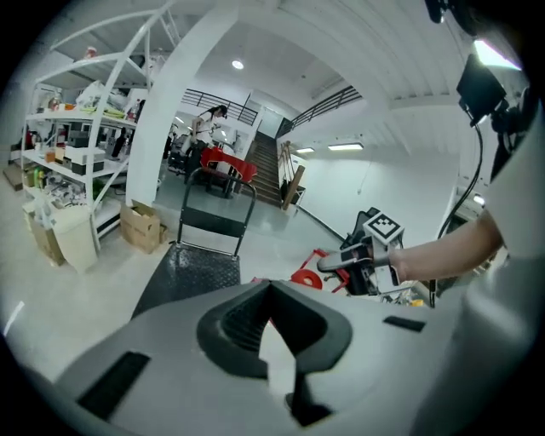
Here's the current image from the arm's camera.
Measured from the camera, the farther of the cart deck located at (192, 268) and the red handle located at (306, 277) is the cart deck.
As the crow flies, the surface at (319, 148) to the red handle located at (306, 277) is 5.55 meters.
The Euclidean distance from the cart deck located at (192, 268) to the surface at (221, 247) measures 0.61 meters.
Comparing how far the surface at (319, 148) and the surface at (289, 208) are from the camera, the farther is the surface at (319, 148).
